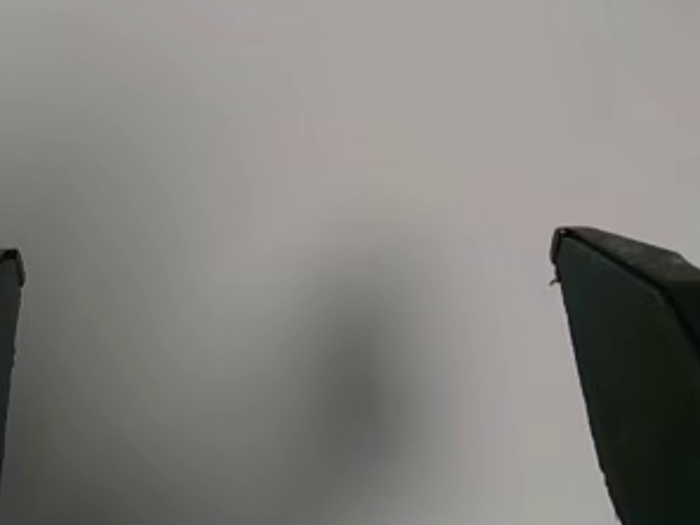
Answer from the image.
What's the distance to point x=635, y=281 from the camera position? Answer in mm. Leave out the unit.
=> 110
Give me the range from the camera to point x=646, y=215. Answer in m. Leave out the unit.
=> 0.221
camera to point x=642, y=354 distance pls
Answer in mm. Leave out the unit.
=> 107
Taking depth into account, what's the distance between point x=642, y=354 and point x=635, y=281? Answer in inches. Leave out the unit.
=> 0.3
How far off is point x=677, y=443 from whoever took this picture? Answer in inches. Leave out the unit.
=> 3.9
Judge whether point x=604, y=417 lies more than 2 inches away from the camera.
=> Yes
